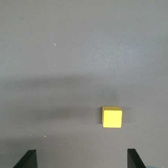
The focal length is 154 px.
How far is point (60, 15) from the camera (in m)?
0.41
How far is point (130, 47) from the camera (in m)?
0.43
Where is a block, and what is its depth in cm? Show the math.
Position in the image: (112, 117)
Edges: (101, 116), (122, 116)
Size in pixels = 122 - 101 = 21 px
Actual size ~ 5.5 cm
Depth = focal length * actual size / size in pixels = 154 * 5.5 / 21 = 40.3 cm
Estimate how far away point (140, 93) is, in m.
0.45
